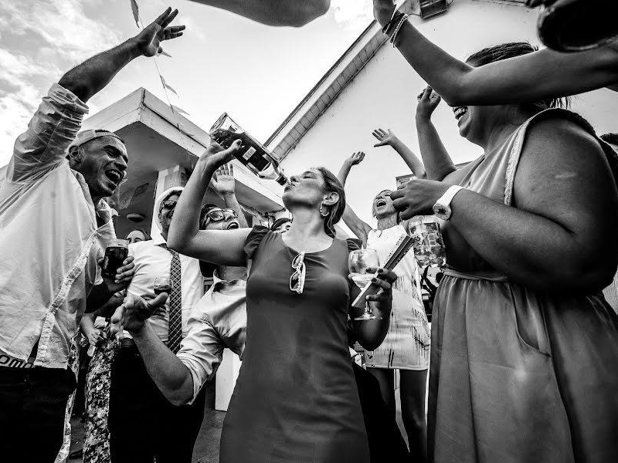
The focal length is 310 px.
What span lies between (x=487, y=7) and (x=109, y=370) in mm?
8753

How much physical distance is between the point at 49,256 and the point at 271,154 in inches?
56.9

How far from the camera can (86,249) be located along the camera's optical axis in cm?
160

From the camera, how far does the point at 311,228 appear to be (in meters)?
1.81

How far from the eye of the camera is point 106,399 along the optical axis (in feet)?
7.15

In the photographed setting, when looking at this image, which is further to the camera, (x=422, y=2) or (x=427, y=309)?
(x=422, y=2)

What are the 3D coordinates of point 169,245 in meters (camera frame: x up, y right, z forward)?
(-0.07, -0.71, 1.55)

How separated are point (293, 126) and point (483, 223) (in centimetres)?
764

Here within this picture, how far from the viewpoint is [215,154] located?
1.59 m

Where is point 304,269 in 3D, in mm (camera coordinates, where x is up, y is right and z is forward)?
(-174, -21, 1408)

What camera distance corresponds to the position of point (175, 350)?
2220mm

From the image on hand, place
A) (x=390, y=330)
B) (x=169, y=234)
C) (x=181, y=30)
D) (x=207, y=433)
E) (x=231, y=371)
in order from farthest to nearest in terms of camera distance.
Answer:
1. (x=231, y=371)
2. (x=207, y=433)
3. (x=390, y=330)
4. (x=181, y=30)
5. (x=169, y=234)

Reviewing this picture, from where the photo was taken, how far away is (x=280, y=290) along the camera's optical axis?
4.50 feet

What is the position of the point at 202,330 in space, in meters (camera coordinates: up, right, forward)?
(-0.55, -0.59, 1.70)

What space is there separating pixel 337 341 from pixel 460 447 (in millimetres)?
575

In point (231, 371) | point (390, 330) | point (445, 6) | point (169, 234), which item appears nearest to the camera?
point (169, 234)

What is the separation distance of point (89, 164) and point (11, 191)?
1.84 ft

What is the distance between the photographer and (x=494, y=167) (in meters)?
1.05

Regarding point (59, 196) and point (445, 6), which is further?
point (445, 6)

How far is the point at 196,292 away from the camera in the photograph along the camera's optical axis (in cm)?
251

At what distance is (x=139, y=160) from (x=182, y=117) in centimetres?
92

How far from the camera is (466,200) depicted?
91 centimetres

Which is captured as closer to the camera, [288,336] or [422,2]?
[288,336]
